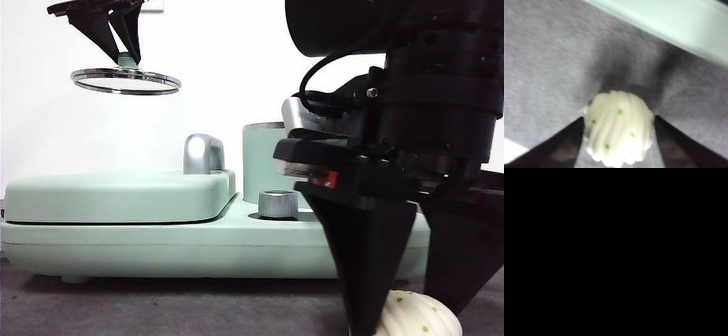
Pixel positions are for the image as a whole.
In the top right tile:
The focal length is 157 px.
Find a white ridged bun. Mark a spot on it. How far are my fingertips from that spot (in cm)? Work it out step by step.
Where the fingertips would meet: pixel (619, 121), depth: about 12.3 cm
White ridged bun: pixel (619, 132), depth: about 9.7 cm
Forward = object depth - fingertip depth = 9.7 - 12.3 = -2.6 cm
Right of the fingertips: about -0.1 cm
Down from the fingertips: about 0.0 cm
Total distance = sqrt(forward^2 + right^2 + down^2) = sqrt((-2.6)^2 + (-0.1)^2 + 0.0^2) = 2.6 cm
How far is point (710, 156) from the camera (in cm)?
7.0
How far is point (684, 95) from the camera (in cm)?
11.9
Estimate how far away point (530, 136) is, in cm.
14.9
